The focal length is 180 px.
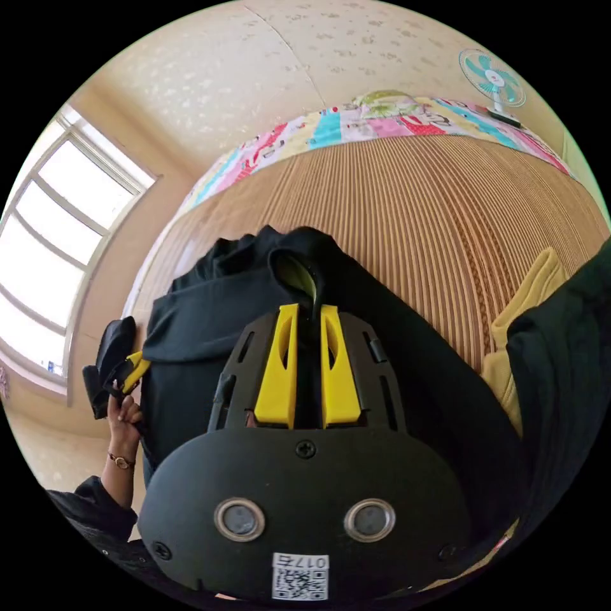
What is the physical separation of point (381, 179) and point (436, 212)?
0.121 meters

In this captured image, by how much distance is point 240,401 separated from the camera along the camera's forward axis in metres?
0.063

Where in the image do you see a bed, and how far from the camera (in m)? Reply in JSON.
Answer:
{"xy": [445, 210], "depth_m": 0.174}

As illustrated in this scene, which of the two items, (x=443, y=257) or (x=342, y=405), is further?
(x=443, y=257)

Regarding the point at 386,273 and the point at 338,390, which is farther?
the point at 386,273

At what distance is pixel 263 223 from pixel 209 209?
355 mm

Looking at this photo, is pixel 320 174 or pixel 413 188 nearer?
pixel 413 188

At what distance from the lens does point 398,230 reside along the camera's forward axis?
19.3cm

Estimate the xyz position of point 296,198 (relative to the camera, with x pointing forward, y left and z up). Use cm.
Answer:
(30.4, 1.8, 22.3)

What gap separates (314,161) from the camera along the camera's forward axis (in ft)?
1.139

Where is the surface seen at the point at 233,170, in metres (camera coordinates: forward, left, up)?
(0.595, 0.313, 0.622)

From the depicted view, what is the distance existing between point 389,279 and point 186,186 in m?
1.697

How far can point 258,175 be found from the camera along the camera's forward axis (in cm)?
44.2

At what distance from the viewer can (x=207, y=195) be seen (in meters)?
0.598

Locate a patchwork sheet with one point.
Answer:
[356, 124]

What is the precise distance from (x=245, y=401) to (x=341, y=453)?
40 mm

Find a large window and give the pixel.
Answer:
(57, 254)

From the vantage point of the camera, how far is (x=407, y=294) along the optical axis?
0.163m

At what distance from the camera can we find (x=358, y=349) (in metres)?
0.085

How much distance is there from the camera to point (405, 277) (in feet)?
0.560
